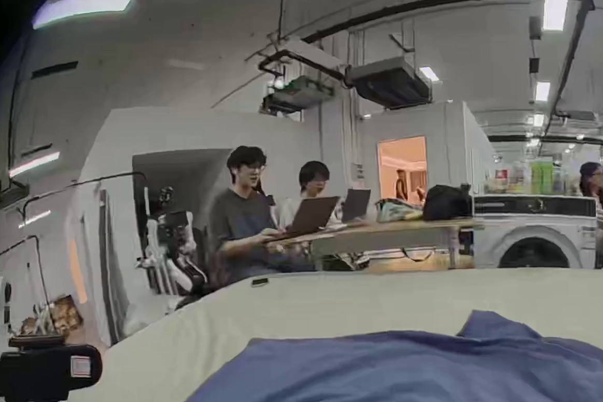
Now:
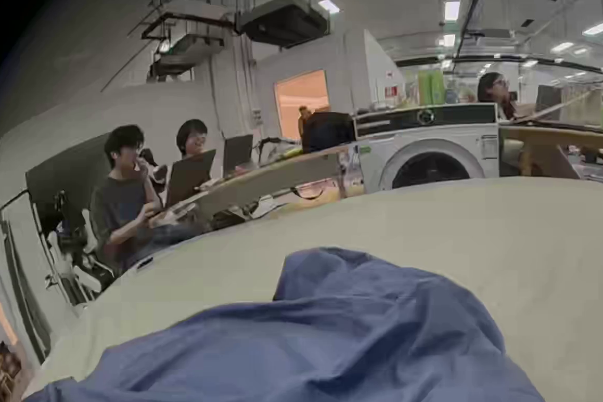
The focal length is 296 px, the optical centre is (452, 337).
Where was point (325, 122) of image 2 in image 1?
[448, 196]
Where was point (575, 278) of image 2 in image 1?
out of view
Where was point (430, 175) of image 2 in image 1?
[527, 256]
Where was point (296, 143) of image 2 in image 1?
[415, 208]
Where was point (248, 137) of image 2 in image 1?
[367, 192]
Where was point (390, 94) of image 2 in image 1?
[499, 176]
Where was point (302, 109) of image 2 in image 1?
[400, 171]
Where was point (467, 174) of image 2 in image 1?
[567, 262]
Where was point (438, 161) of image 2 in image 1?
[538, 245]
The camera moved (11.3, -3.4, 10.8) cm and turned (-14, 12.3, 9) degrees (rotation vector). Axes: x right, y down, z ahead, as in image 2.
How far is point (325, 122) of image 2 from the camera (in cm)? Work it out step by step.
In image 1: (448, 196)
Lens distortion: too large to triangulate
Estimated depth: about 91.9 cm
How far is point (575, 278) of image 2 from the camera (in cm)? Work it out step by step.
In image 1: out of view, so can't triangulate
Estimated depth: about 34.6 cm
